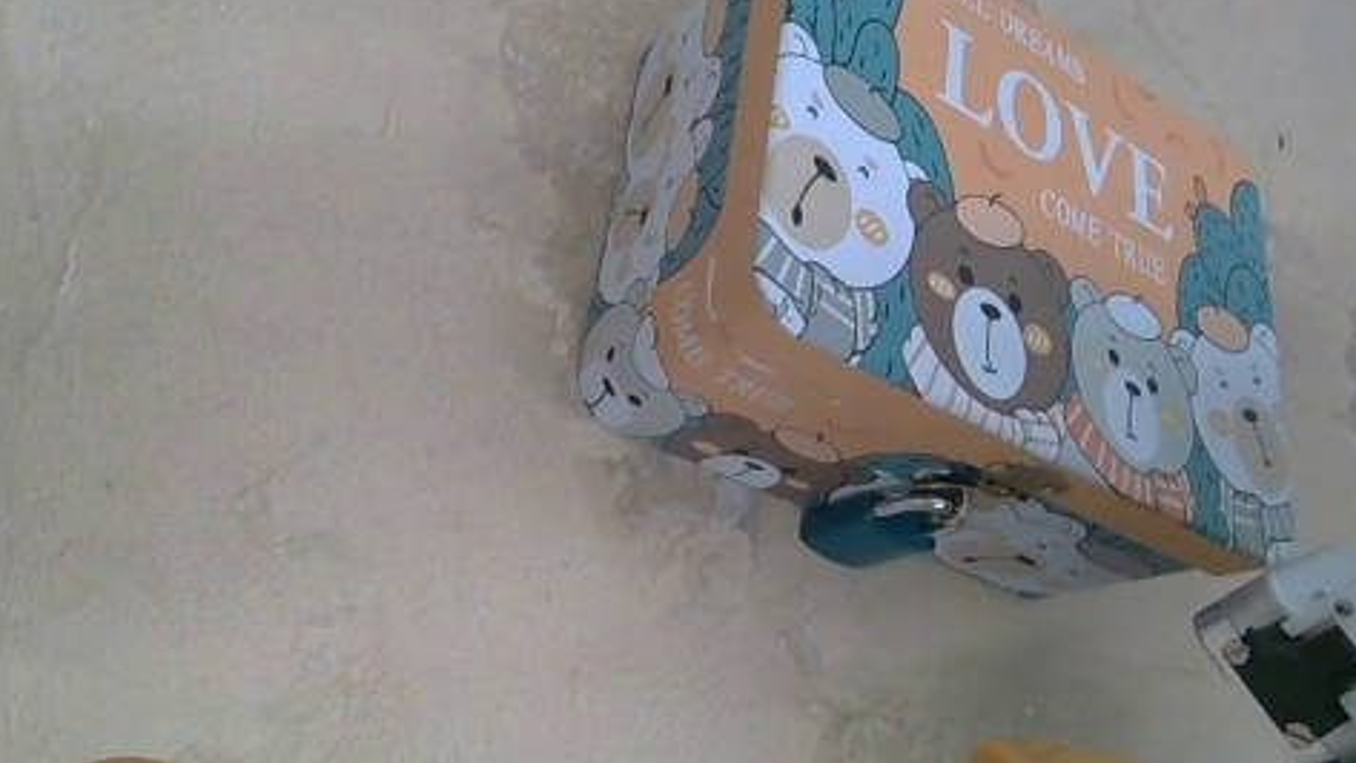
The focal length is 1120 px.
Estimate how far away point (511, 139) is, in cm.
29.1
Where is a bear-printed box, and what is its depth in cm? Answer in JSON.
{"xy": [918, 245], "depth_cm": 24.2}
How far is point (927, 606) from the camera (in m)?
0.312
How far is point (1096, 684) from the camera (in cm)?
33.6
